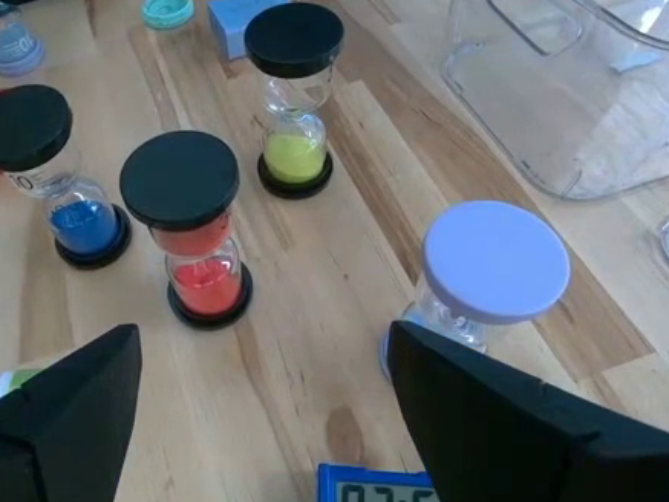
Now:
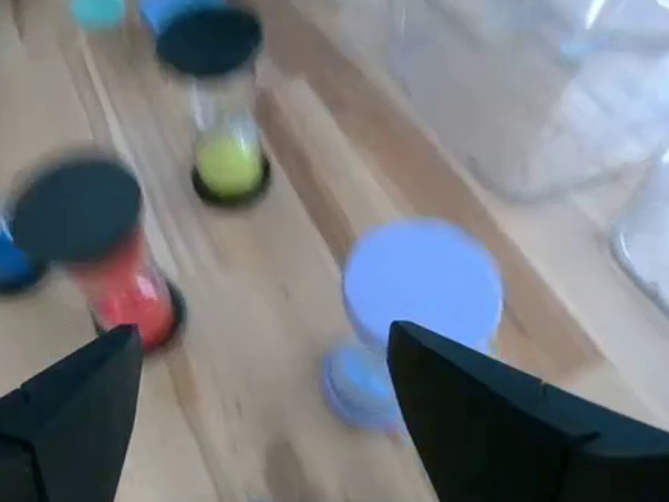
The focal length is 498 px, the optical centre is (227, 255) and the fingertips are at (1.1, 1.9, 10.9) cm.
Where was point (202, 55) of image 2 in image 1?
[287, 48]
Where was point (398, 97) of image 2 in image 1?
[453, 102]
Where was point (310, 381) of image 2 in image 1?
[368, 356]
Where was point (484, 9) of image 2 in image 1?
[543, 19]
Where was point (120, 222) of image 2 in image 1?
[217, 192]
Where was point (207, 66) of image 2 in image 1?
[290, 59]
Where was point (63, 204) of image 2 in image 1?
[168, 175]
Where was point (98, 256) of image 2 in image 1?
[194, 223]
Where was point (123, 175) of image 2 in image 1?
[222, 152]
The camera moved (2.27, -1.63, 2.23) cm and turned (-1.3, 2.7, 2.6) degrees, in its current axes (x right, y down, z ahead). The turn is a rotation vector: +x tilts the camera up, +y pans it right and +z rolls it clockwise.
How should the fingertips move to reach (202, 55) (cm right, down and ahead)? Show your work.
Same point in image 1: (287, 48)
Lens distortion: small
Corrected for the turn = (287, 48) rotated by (1.3, -2.7, -2.6) degrees = (254, 34)
Disparity in x = 254 - 202 = 52 px
Pixels from centre = 254 - 227 = 27 px
Depth = (focal length · move right - pixels from centre · move ahead) / disparity = (498 · 2.27 - 27 · 2.23) / 52 = (1130.46 - 60.21) / 52 = 1070.25 / 52 = 20.6 cm
Right of the camera = (x - centre x) · depth / focal length = (202 - 227) · 20.6 / 498 = -1.0 cm
Down from the camera = (y - centre y) · depth / focal length = (55 - 255) · 20.6 / 498 = -8.3 cm
Offset = (right, down, depth) - fingertips = (-1.0, -8.3, 20.6) - (1.1, 1.9, 10.9) = (-2.1, -10.2, 9.7) cm
Between the fingers? no
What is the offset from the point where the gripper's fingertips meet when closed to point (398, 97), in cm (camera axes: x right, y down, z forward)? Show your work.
Same point in image 1: (453, 102)
Lens distortion: small
Corrected for the turn = (453, 102) rotated by (1.3, -2.7, -2.6) degrees = (420, 83)
Disparity in x = 420 - 398 = 22 px
Pixels from centre = 420 - 227 = 193 px
Depth = (focal length · move right - pixels from centre · move ahead) / disparity = (498 · 2.27 - 193 · 2.23) / 22 = (1130.46 - 430.39) / 22 = 700.07 / 22 = 31.8 cm
Right of the camera = (x - centre x) · depth / focal length = (398 - 227) · 31.8 / 498 = 10.9 cm
Down from the camera = (y - centre y) · depth / focal length = (97 - 255) · 31.8 / 498 = -10.1 cm
Offset = (right, down, depth) - fingertips = (10.9, -10.1, 31.8) - (1.1, 1.9, 10.9) = (9.8, -12.0, 20.9) cm
Between the fingers? no
